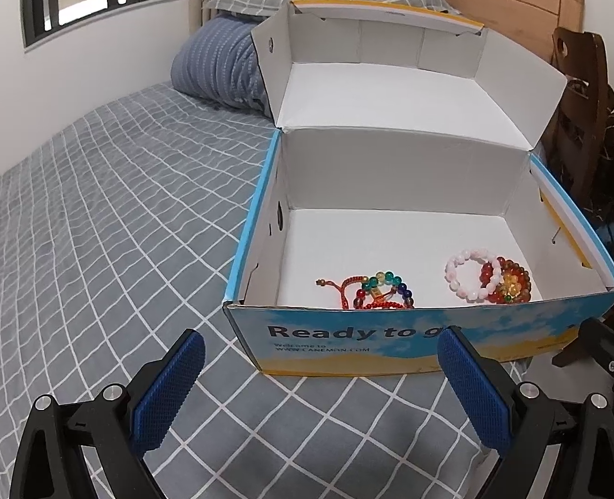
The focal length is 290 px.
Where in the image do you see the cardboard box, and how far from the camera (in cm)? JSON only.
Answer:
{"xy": [416, 345], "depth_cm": 18.4}

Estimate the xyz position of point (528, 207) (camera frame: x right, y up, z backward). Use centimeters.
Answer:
(29.5, 5.8, -30.2)

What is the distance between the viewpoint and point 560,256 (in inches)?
9.45

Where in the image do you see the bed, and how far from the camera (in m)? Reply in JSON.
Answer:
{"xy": [86, 208], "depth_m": 0.457}

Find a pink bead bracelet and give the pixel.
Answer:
[461,274]

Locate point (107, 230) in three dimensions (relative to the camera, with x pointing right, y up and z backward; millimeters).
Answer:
(-333, 32, -399)

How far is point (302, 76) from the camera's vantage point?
0.388m

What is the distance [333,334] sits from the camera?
17.2 cm

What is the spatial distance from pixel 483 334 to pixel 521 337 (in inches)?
2.12

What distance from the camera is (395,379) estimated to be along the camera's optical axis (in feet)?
0.748

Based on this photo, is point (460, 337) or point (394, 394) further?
point (394, 394)

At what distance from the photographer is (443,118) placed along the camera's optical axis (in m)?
0.313

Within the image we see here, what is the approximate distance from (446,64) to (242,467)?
62.4cm

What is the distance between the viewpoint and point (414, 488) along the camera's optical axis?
0.507ft

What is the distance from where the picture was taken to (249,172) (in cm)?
48.0

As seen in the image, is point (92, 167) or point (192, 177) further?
point (92, 167)

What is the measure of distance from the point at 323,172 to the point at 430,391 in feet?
0.879

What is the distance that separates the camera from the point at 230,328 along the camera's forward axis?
26.8cm

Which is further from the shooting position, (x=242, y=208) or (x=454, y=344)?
(x=242, y=208)

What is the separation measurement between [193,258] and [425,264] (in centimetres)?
27.5

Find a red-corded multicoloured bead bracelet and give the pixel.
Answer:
(376, 290)
